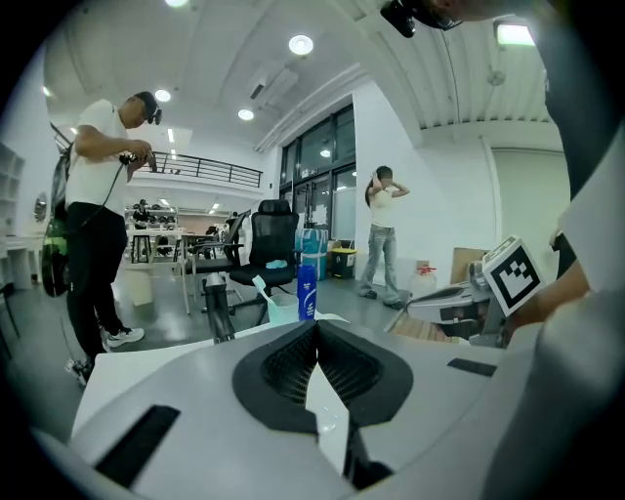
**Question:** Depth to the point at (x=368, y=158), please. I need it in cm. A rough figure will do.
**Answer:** Depth: 248 centimetres.

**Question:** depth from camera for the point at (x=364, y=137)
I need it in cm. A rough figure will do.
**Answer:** 249 centimetres, roughly.

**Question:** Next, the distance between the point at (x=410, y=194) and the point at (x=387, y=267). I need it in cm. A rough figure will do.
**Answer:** approx 135 centimetres

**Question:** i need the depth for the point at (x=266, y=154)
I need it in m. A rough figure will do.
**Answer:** 5.29 metres.

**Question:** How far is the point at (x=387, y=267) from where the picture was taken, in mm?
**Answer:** 1595 millimetres.

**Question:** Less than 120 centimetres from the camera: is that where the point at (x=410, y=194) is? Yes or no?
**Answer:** No.

